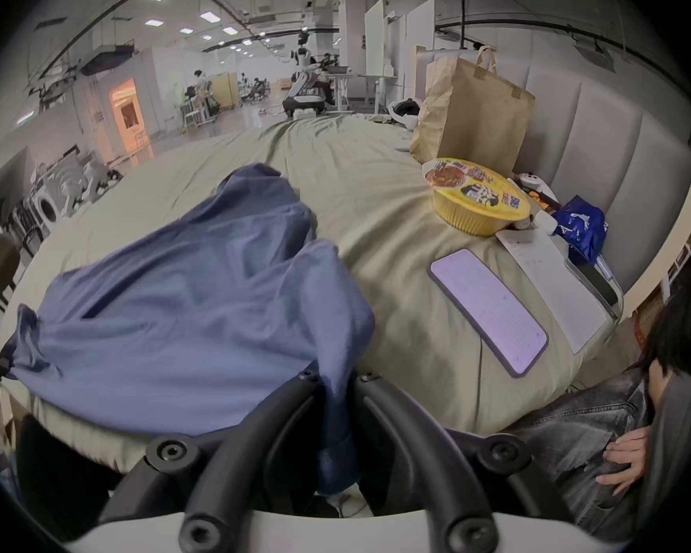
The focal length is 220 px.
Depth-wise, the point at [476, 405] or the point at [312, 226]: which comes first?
The point at [476, 405]
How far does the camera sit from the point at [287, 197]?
13.1 inches
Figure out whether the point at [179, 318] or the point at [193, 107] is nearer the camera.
The point at [179, 318]
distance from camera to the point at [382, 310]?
8.1 inches
